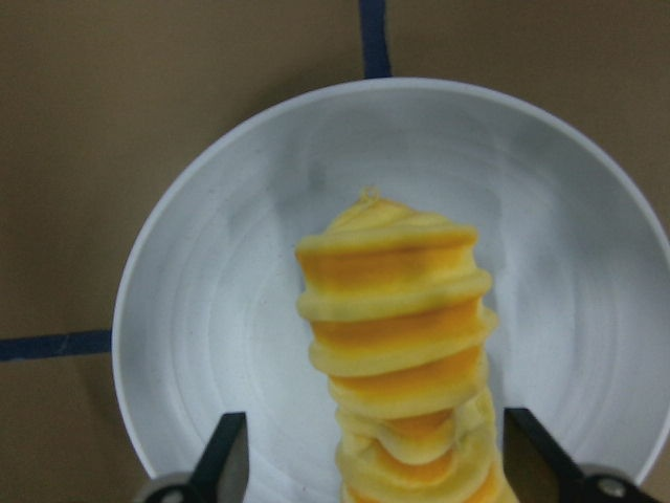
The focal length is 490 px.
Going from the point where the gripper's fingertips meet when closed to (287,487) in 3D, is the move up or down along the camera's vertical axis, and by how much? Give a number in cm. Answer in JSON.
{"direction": "down", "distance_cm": 4.4}

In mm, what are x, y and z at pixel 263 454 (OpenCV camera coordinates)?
(-31, 85, 205)

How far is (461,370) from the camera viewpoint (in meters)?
0.146

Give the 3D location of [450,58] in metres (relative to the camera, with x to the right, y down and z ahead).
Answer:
(0.040, -0.067, 0.170)

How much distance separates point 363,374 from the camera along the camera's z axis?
143 mm

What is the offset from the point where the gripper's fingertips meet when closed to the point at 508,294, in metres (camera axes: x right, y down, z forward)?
(0.054, -0.041, 0.028)

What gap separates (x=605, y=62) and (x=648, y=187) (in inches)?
1.89

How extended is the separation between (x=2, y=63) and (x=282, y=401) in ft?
0.542

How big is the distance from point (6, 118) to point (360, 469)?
0.178 metres

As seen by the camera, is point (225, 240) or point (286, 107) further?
point (225, 240)

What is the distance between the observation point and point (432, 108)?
0.539 feet

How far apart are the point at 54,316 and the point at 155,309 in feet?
0.174

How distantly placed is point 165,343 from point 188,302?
1.8cm

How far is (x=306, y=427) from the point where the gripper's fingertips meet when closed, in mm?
53

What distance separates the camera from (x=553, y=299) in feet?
0.615

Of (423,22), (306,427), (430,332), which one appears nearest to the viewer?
(430,332)

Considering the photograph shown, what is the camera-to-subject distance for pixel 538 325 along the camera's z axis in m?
0.191

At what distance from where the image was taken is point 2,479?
0.217 m

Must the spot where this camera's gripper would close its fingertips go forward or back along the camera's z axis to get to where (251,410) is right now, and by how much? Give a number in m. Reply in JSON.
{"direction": "forward", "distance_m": 0.041}

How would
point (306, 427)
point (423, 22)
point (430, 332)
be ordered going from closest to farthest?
point (430, 332), point (423, 22), point (306, 427)

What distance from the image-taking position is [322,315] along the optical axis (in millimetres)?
146

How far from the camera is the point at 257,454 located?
20.5cm

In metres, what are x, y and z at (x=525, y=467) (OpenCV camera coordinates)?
(0.051, 0.058, 0.131)

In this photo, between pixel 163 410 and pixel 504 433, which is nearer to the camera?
pixel 504 433

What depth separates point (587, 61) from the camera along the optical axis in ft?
0.554

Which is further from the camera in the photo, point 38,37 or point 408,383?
point 38,37

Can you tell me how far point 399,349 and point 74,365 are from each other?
142 mm
